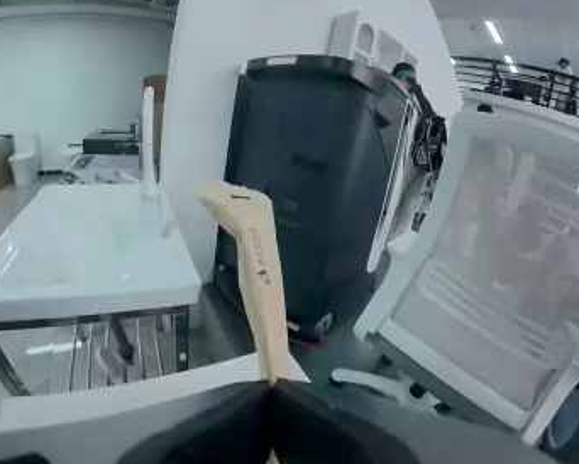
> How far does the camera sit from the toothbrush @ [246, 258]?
about 12.0 centimetres
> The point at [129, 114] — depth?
about 328.6 centimetres
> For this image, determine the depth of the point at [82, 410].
about 20.2 centimetres
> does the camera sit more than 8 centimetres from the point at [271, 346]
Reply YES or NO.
YES
